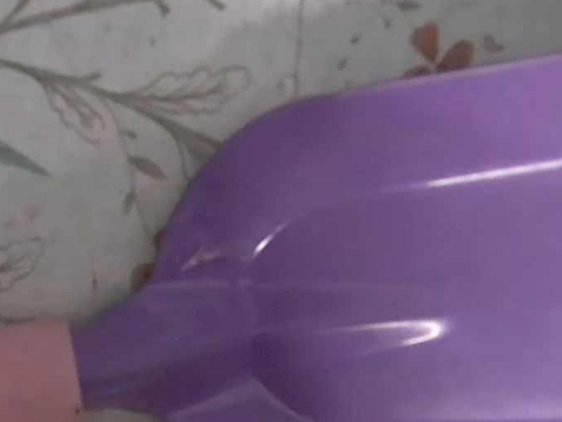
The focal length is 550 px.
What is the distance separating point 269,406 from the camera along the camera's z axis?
3.84 inches

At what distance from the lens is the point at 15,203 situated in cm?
8.5

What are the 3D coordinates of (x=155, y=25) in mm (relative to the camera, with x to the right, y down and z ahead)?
(-20, -27, 91)

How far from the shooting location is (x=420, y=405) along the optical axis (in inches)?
3.99

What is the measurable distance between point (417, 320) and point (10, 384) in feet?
0.227

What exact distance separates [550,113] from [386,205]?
2.6 cm

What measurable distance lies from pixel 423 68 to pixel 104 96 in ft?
0.176

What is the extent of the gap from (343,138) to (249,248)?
0.022 meters

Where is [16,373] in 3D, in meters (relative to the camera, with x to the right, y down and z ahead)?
(-0.043, 0.025, 0.082)

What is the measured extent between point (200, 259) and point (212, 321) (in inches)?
0.40

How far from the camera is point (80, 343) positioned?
8.8 centimetres

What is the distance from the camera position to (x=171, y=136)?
0.303ft

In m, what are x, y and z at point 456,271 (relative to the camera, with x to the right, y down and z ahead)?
(0.028, 0.010, 0.100)

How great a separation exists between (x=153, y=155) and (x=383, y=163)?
0.037 metres

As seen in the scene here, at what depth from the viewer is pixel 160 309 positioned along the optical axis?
0.092 metres

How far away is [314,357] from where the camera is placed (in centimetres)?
9.9

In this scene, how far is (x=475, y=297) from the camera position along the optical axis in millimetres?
101

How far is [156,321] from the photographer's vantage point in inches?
3.59
